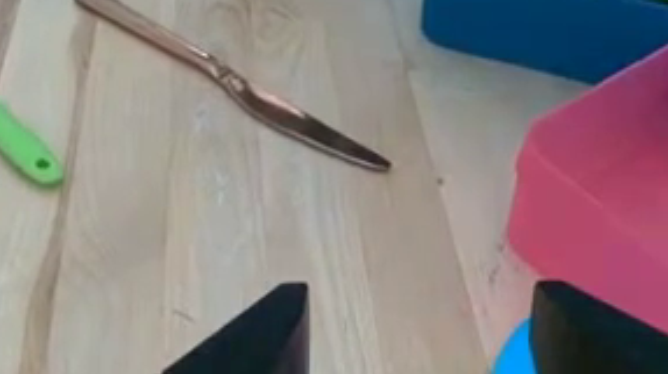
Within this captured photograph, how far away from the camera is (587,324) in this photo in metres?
0.088

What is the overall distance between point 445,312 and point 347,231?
6.3 cm

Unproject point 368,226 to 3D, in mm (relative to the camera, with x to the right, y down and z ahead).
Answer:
(18, 20, 378)

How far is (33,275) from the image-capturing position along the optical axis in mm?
335

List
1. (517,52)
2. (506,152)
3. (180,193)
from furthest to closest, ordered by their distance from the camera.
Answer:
(517,52) > (506,152) > (180,193)

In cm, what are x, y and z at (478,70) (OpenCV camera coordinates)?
(9.2, -7.4, 47.6)

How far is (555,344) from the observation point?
0.095 m

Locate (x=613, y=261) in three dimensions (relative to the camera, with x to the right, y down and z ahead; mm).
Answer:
(120, 32, 321)

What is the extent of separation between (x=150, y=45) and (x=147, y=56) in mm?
12

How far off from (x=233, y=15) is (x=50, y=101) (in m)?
0.132

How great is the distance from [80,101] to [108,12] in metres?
0.078

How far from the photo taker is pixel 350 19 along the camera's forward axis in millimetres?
494

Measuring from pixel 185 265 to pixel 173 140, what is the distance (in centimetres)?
8.2

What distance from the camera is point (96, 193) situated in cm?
37.0

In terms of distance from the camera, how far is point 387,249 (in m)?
0.369

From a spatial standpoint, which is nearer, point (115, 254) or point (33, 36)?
point (115, 254)

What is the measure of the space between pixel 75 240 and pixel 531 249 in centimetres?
21.7

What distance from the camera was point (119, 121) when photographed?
40.5 centimetres

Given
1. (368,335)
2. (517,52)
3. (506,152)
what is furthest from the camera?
(517,52)

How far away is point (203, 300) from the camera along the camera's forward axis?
13.27 inches

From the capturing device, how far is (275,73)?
448mm
